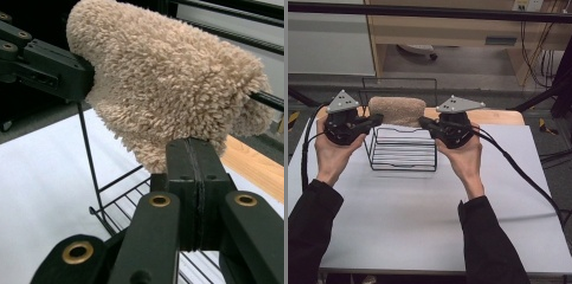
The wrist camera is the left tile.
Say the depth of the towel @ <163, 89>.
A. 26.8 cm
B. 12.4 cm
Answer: B
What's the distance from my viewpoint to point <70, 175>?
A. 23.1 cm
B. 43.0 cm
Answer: B
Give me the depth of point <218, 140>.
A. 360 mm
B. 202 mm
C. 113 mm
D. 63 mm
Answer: C
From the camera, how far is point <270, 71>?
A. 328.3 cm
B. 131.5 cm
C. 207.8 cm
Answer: B
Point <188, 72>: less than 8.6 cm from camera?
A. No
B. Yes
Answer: A
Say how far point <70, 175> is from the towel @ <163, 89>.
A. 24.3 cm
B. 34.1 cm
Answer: B
